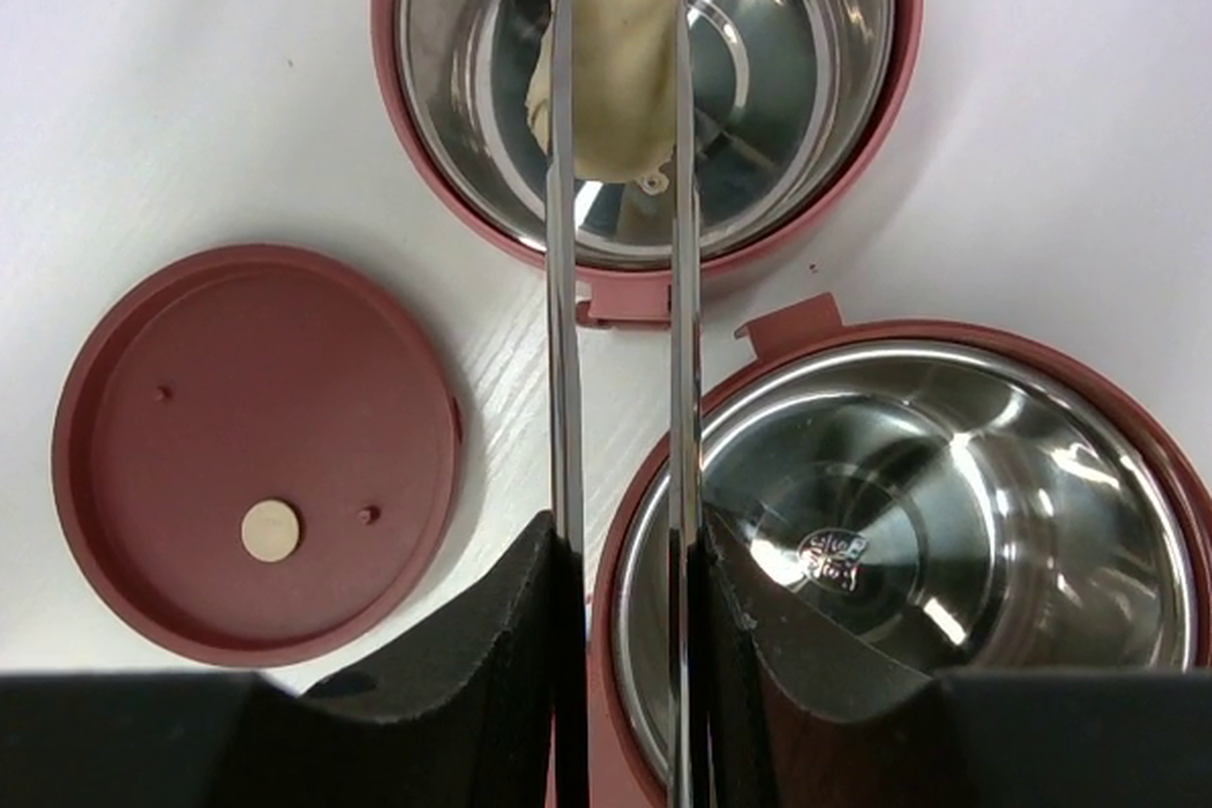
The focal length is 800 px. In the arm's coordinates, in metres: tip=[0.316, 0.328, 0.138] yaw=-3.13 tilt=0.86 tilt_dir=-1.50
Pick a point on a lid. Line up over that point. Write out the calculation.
Lid: at (259, 430)
Spot straight below the gripper: (639, 510)
Error right in the picture ~ -0.139 m
Error up in the picture ~ 0.018 m
Picture right, in the arm's axes = (cos(yaw), sin(yaw)) = (cos(-3.13), sin(-3.13)) = (-1.000, -0.012)
Picture up, in the arm's axes = (-sin(yaw), cos(yaw)) = (0.012, -1.000)
Move = error right * picture right + error up * picture up = -0.139 * (-1.000, -0.012) + 0.018 * (0.012, -1.000) = (0.139, -0.016) m
Goal = tip + move = (0.316, 0.328) + (0.139, -0.016) = (0.455, 0.312) m
Distance to move = sqrt(0.139**2 + (-0.016)**2) = 0.140 m
Lined up already (within 0.02 m)? 0.140 >= 0.02, so no
